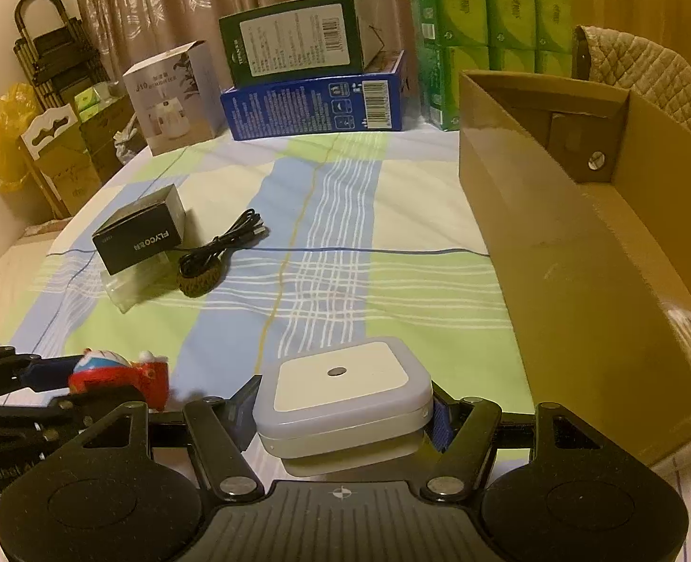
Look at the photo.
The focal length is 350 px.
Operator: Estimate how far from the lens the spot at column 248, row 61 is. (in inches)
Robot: 17.4 inches
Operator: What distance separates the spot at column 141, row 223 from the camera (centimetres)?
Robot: 27.4 centimetres
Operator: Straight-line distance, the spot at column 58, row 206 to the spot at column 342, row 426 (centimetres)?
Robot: 159.7 centimetres
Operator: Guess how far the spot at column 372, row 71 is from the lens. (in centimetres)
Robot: 44.2 centimetres
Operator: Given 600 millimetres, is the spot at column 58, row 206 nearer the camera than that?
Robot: no
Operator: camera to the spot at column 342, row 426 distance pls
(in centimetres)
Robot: 9.6 centimetres
